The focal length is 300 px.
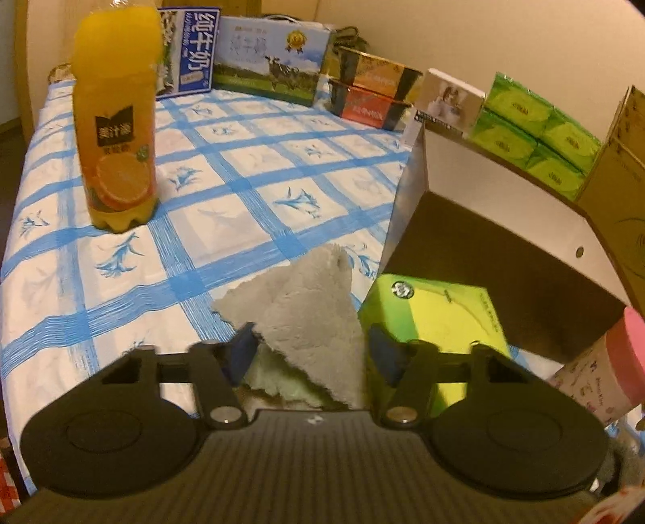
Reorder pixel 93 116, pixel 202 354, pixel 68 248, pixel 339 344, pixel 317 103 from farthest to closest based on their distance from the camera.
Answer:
1. pixel 317 103
2. pixel 68 248
3. pixel 93 116
4. pixel 339 344
5. pixel 202 354

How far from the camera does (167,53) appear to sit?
488 millimetres

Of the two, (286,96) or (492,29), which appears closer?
(286,96)

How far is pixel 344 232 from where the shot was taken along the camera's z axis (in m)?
0.34

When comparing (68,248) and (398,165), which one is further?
(398,165)

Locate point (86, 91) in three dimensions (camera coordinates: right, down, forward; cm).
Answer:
(-19.2, -13.7, 16.8)

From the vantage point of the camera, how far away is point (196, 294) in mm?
239

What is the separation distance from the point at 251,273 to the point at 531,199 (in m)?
0.43

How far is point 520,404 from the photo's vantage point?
0.05 metres

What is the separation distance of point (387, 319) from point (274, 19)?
5.111 feet

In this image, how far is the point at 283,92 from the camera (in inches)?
25.57

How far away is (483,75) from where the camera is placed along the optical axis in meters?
0.89

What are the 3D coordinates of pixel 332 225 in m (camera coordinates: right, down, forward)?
(0.021, -0.034, 0.347)

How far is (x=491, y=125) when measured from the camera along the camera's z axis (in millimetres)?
470

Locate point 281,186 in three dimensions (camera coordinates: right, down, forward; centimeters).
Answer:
(-4.3, -8.9, 38.1)

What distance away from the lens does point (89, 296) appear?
20.5cm

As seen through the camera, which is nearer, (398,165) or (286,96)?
(398,165)

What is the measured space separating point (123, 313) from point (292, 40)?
2.148 ft

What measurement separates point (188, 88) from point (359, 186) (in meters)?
0.49

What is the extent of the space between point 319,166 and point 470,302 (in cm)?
32.6

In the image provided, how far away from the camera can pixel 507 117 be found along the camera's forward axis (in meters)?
0.45

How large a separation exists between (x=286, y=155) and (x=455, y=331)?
1.214 feet

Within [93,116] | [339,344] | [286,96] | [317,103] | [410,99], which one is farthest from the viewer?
[317,103]
